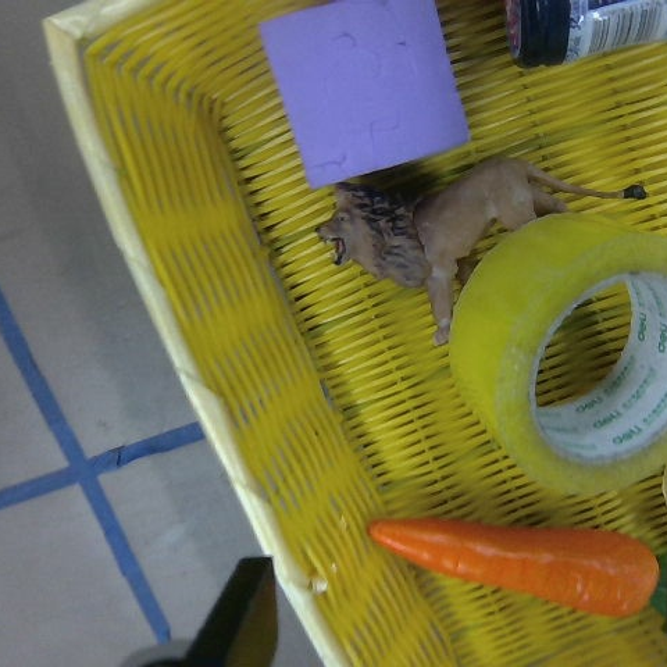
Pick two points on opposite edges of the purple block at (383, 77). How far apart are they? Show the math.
Physical size ≈ 6.0 cm
Edge pixels: (285, 106), (447, 59)
Size in pixels = sqrt((447 - 285)^2 + (106 - 59)^2) = 169 px
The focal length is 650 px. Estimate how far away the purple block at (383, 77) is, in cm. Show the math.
Distance = focal length * physical size / size in pixels = 650 * 6.0 / 169 = 23.1 cm
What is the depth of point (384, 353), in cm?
31.2
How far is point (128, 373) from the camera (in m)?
0.319
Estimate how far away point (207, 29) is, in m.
0.238
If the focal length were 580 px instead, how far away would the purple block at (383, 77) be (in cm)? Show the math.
Distance = focal length * physical size / size in pixels = 580 * 6.0 / 169 = 20.6 cm
